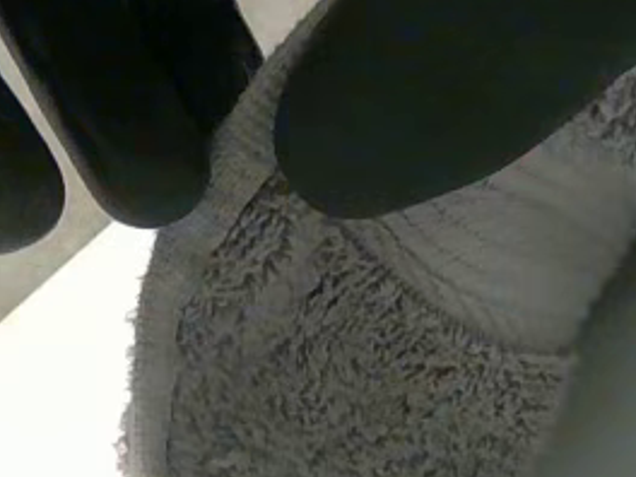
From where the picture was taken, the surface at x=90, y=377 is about 46 cm away.
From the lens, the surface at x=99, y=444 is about 39 cm away.
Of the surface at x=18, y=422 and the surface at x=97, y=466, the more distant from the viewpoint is the surface at x=18, y=422.
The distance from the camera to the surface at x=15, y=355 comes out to 58 cm.
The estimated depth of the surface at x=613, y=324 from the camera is 22 cm.
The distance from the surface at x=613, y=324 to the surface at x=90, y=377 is 30 cm.
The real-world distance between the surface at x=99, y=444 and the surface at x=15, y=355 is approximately 22 cm.
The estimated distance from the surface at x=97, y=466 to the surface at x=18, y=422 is 13 cm.
